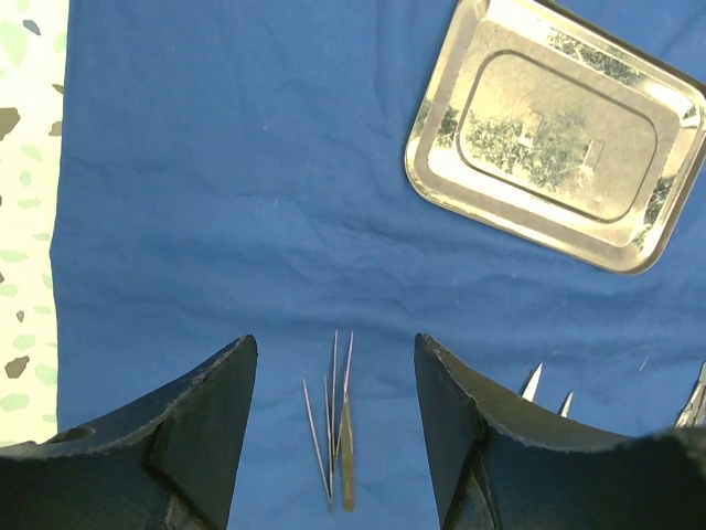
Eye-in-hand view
Prompt: I need the approach-axis distance from the fingertips to the cloth located at (238, 199). Tell me briefly.
Response: Approx. 16.1 cm.

Prompt: In image terms, is the cloth located at (238, 199) left of the end effector? (yes/no)
Response: Yes

